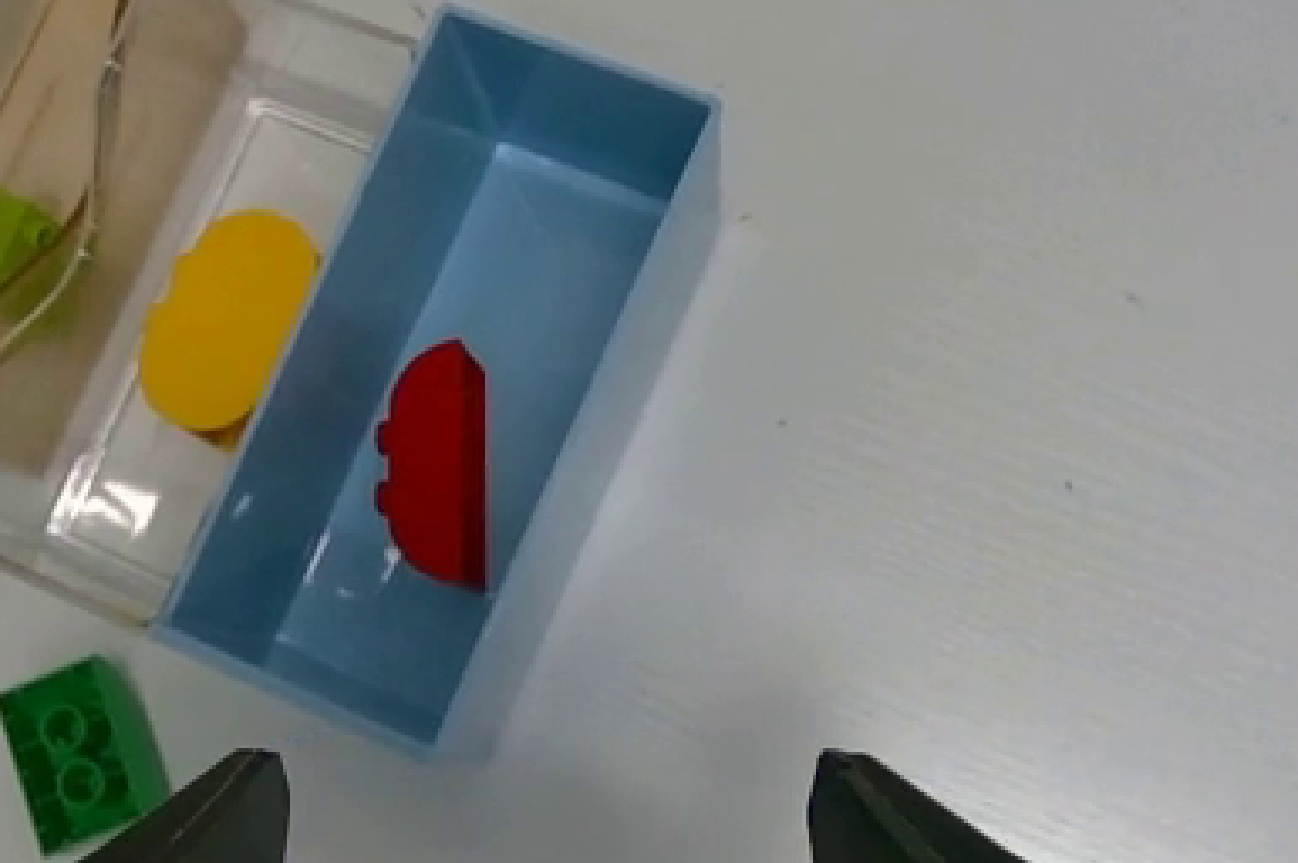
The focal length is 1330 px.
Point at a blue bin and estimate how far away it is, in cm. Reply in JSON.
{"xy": [534, 210], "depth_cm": 37.9}
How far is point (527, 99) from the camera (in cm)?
34.4
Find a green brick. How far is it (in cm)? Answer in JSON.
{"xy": [79, 726], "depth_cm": 36.2}
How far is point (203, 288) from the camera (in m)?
0.356
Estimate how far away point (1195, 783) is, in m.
0.340
